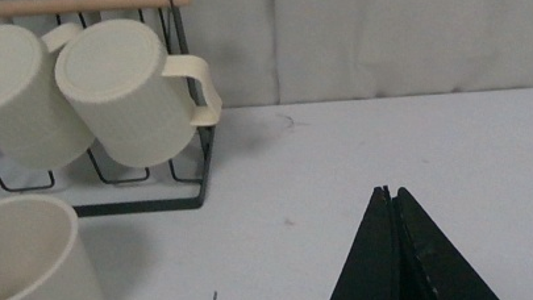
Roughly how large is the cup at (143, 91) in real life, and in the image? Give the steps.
Real size ≈ 12.0 cm
Edge pixels: (92, 25), (186, 145)
Size in pixels = √((186 − 92)² + (145 − 25)²) = 152 px
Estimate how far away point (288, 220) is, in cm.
45.3
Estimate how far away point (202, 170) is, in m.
0.500
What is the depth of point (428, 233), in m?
0.083
